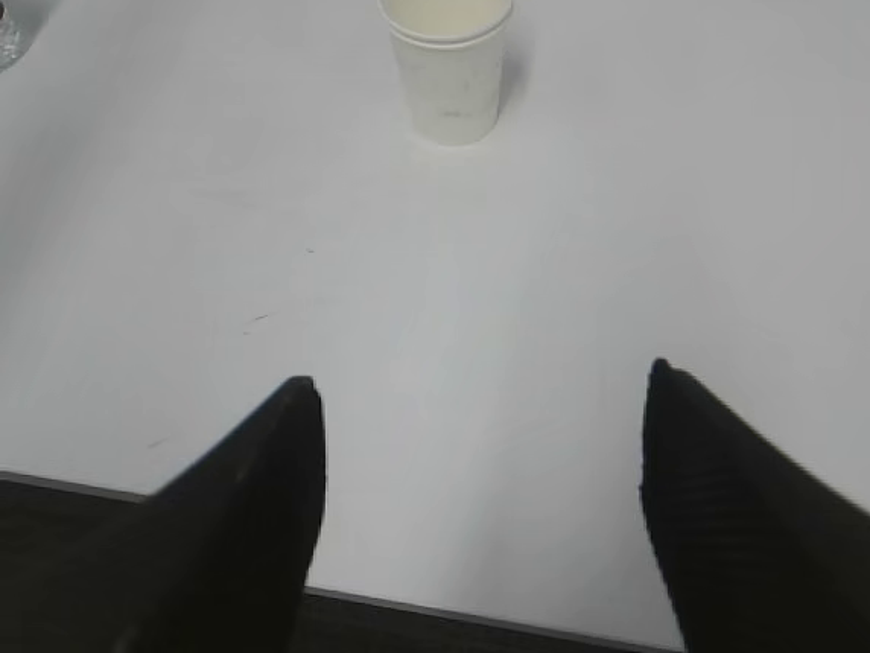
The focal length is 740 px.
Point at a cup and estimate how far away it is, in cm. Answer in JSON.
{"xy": [444, 47], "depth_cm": 38.3}
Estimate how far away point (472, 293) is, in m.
0.389
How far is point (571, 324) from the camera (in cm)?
37.7
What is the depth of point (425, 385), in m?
0.359
